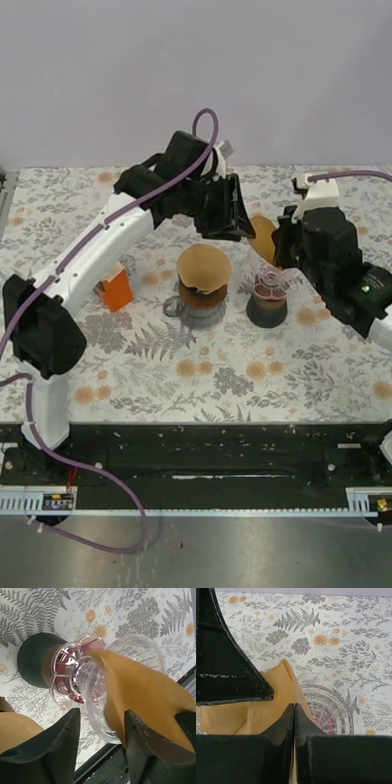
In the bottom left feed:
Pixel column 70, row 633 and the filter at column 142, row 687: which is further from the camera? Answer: pixel column 70, row 633
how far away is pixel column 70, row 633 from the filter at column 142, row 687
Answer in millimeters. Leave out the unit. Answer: 268
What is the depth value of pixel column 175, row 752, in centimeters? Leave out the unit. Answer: 7.2
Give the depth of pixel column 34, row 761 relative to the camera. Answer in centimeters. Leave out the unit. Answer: 5.2
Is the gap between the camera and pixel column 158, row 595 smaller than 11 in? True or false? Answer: False.
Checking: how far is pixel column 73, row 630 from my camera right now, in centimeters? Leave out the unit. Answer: 38.9
